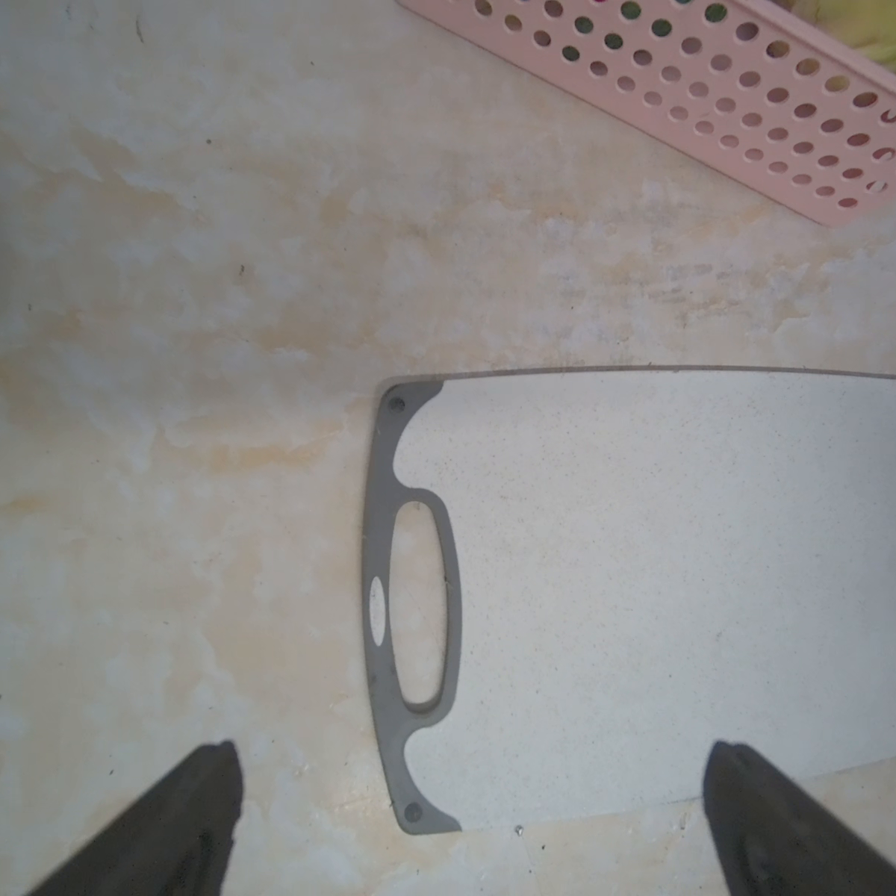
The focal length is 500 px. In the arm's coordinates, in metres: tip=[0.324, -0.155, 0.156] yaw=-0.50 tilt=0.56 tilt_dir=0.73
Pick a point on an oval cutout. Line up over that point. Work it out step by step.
Oval cutout: pixel (418, 573)
Where the gripper would land: (386, 596)
Offset right in the picture ≈ 0.015 m
Offset up in the picture ≈ 0.008 m
Picture right, in the arm's axes = (cos(yaw), sin(yaw)) = (cos(-0.50), sin(-0.50)) = (0.878, -0.479)
Picture up, in the arm's axes = (-sin(yaw), cos(yaw)) = (0.479, 0.878)
Move = offset right · picture right + offset up · picture up = 0.015 · (0.878, -0.479) + 0.008 · (0.479, 0.878) = (0.017, 0.000) m
New position = tip + move = (0.324, -0.155) + (0.017, 0.000) = (0.341, -0.155) m
Length of the move = √(0.017² + 0.000²) = 0.017 m
Lined up before the move (within 0.02 m)? 0.017 < 0.02, so yes
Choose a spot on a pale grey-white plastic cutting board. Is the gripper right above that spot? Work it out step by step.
Pale grey-white plastic cutting board: pixel (702, 533)
Where the gripper would land: (386, 596)
Offset right in the picture ≈ 0.163 m
Offset up in the picture ≈ 0.023 m
Picture right, in the arm's axes = (cos(yaw), sin(yaw)) = (cos(-0.50), sin(-0.50)) = (0.878, -0.479)
Picture up, in the arm's axes = (-sin(yaw), cos(yaw)) = (0.479, 0.878)
Move = offset right · picture right + offset up · picture up = 0.163 · (0.878, -0.479) + 0.023 · (0.479, 0.878) = (0.154, -0.058) m
New position = tip + move = (0.324, -0.155) + (0.154, -0.058) = (0.478, -0.213) m
Length of the move = √(0.154² + (-0.058)²) = 0.165 m
Lined up (within 0.02 m)? 0.165 ≥ 0.02, so no
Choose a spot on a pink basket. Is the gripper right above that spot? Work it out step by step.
Pink basket: pixel (726, 76)
Where the gripper would land: (386, 596)
Offset right in the picture ≈ 0.137 m
Offset up in the picture ≈ 0.210 m
Picture right, in the arm's axes = (cos(yaw), sin(yaw)) = (cos(-0.50), sin(-0.50)) = (0.878, -0.479)
Picture up, in the arm's axes = (-sin(yaw), cos(yaw)) = (0.479, 0.878)
Move = offset right · picture right + offset up · picture up = 0.137 · (0.878, -0.479) + 0.210 · (0.479, 0.878) = (0.221, 0.119) m
New position = tip + move = (0.324, -0.155) + (0.221, 0.119) = (0.545, -0.036) m
Length of the move = √(0.221² + 0.119²) = 0.251 m
Lined up (within 0.02 m)? 0.251 ≥ 0.02, so no
